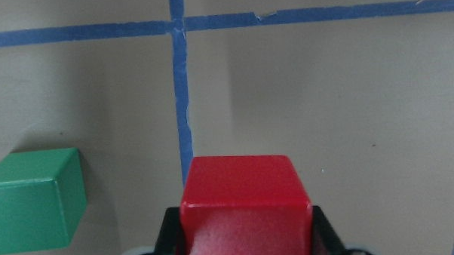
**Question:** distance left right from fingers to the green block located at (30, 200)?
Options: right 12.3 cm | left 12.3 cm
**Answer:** left 12.3 cm

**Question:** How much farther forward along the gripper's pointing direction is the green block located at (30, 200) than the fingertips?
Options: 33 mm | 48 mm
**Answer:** 48 mm

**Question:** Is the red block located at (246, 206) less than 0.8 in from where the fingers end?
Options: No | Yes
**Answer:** No

